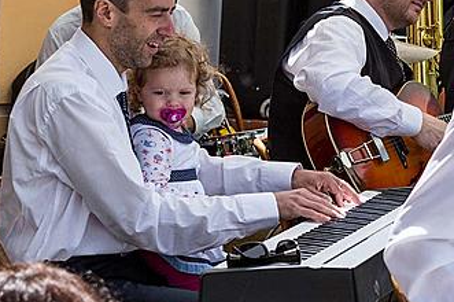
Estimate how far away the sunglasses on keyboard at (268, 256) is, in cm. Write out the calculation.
Endpoints: (226, 257), (300, 251)
Physical size ≈ 13.7 cm
Size in the image = sqrt((300 - 226)^2 + (257 - 251)^2) = 74 px
Focal length ≈ 2960 px
Depth = focal length * physical size / size in the image = 2960 * 13.7 / 74 = 548.0 cm
